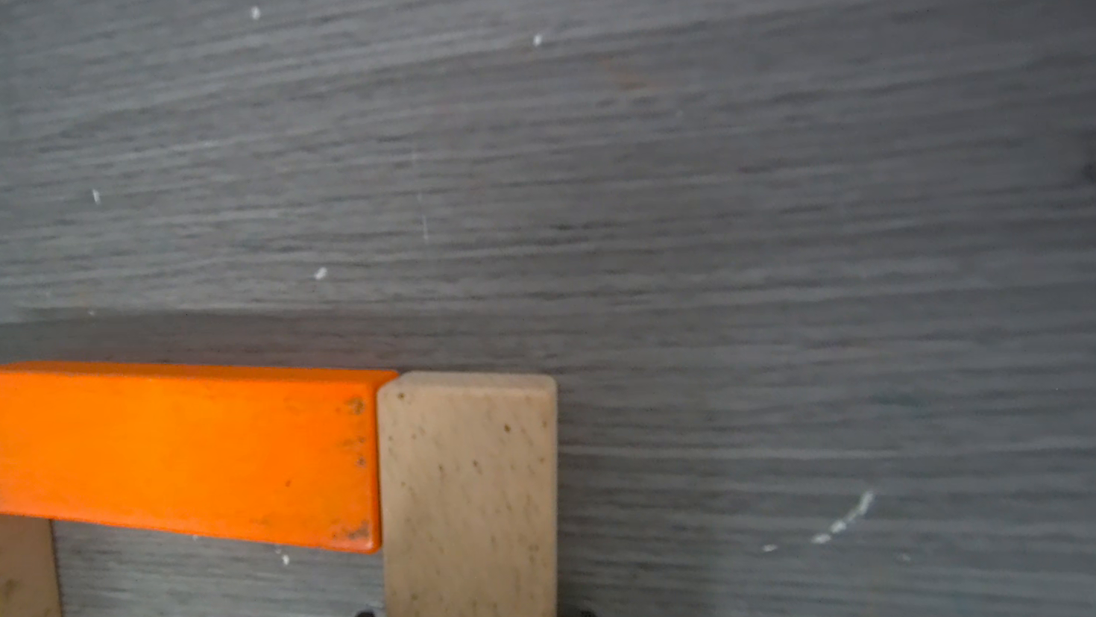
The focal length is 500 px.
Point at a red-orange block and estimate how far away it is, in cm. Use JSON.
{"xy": [203, 450], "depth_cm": 9.2}
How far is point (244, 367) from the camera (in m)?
0.10
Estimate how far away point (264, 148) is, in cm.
9.7
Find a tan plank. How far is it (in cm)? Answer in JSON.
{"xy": [467, 428], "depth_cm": 7.9}
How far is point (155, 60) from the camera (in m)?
0.10
